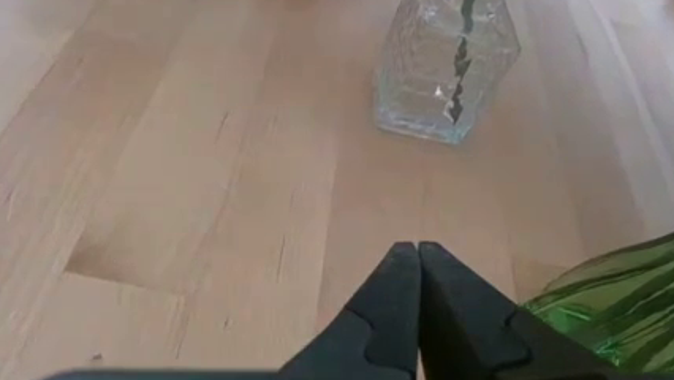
<question>Is the spot at pixel (198, 60) less than 60 centimeters away from where the picture was taken?
A. Yes
B. No</question>
<answer>A. Yes</answer>
<question>Find the distance between the spot at pixel (401, 95) and the spot at pixel (198, 60).
A. 10.8 centimeters
B. 23.3 centimeters</question>
<answer>A. 10.8 centimeters</answer>
<question>If I'm looking through this camera, how far away is the spot at pixel (472, 304)?
A. 15.5 centimeters
B. 7.7 centimeters</question>
<answer>B. 7.7 centimeters</answer>
